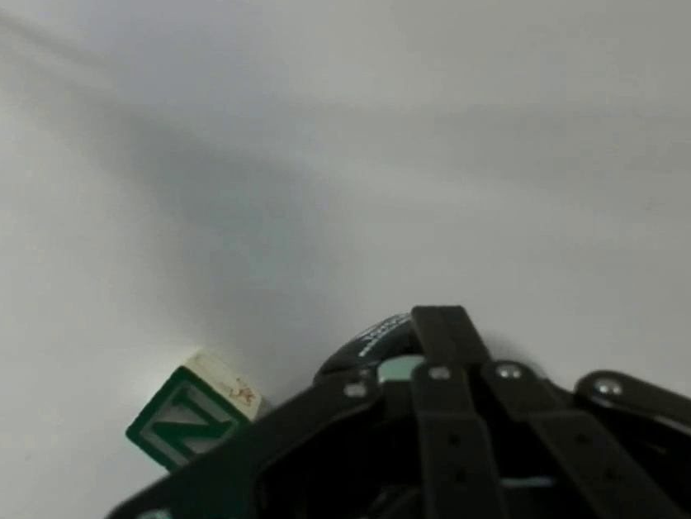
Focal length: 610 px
Input: What is the Euclidean distance between point 467,4 and point 346,346 in cm? Digits only.
Output: 12.8
Input: How far is point 357,111 from me, looking through this camera in cm? Digits only.
Output: 21.6
Input: closest to cam between point 467,4 and point 479,475?
Output: point 479,475
Input: Say how much deeper point 316,235 sits than point 444,393. [cm] Digits only.
Output: 9.8
Input: How far away does point 346,346 sit from the point where this was shot in cm? Digits only.
Output: 21.7
Input: Depth of point 289,354 from the viewer in cm? Digits only.
Output: 21.9
Input: How much is the distance from point 316,235 to point 289,354 in cm? Digits only.
Output: 4.4
